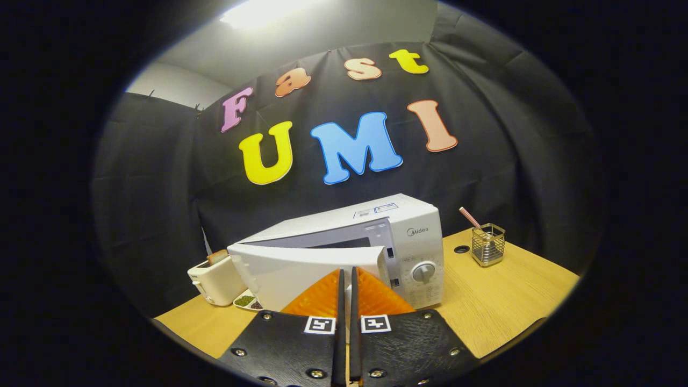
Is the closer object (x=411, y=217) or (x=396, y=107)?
(x=411, y=217)

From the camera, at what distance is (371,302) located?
91 mm

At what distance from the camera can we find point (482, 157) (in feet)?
1.860

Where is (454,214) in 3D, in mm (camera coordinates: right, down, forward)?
(429, 64, 624)

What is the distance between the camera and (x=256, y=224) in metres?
0.767

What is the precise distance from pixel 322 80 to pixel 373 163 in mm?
587

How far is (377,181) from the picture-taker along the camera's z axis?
68.0 centimetres

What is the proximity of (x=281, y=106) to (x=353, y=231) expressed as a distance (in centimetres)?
83.8

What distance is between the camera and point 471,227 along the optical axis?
613 millimetres

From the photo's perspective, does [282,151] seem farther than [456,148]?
Yes

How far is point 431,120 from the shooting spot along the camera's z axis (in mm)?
627

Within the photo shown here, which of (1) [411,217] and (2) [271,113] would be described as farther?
(2) [271,113]

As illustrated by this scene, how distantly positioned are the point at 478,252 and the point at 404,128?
594mm

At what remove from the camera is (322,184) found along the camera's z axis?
2.343 ft

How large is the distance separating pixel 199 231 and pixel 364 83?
131.4 cm

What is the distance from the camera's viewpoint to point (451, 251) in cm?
49.2

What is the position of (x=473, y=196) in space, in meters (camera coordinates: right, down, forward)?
(0.513, -0.019, 0.594)

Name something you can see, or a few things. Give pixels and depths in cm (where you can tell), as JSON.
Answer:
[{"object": "striped straw", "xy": [469, 216], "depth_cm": 40.2}, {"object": "small divided dish", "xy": [246, 301], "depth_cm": 39.6}, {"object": "white microwave", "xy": [414, 236], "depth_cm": 23.9}, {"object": "cream toaster", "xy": [215, 279], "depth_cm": 37.5}, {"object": "wire mesh holder", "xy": [487, 245]}, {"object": "wooden table", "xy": [500, 301]}]
